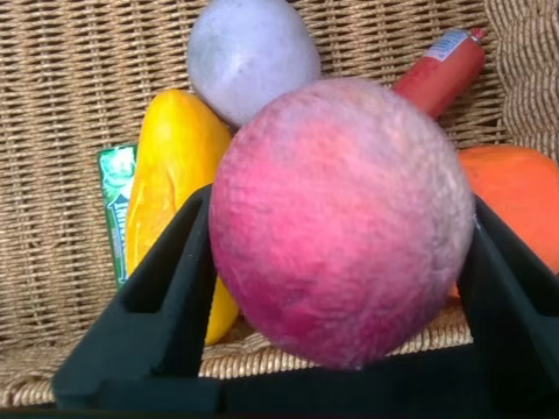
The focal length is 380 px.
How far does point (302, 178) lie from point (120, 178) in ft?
0.54

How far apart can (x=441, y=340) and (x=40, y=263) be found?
22.9 centimetres

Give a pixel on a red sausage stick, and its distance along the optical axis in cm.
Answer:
(444, 70), 18.9 cm

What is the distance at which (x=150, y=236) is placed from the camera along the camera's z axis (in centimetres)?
17.0

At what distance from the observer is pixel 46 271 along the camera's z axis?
0.23 m

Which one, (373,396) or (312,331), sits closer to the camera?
(312,331)

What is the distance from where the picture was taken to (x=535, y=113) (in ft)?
0.61

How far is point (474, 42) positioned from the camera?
0.19 m

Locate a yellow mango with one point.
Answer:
[176,175]

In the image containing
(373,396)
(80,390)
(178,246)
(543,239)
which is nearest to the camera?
(80,390)

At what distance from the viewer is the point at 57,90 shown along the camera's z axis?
0.24 m

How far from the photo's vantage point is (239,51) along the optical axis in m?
0.17

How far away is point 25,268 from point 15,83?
0.369 feet

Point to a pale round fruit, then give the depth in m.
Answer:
(250, 52), 0.171 m

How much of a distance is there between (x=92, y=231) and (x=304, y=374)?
0.504ft

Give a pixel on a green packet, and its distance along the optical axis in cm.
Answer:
(114, 210), 21.4 cm

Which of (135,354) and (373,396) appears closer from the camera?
(135,354)

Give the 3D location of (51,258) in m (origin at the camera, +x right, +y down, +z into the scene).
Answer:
(-0.137, 0.030, 0.235)

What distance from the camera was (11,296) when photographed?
0.24 metres

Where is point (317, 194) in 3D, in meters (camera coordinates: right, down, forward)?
(0.008, -0.003, 0.076)

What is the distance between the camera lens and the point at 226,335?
0.19 metres
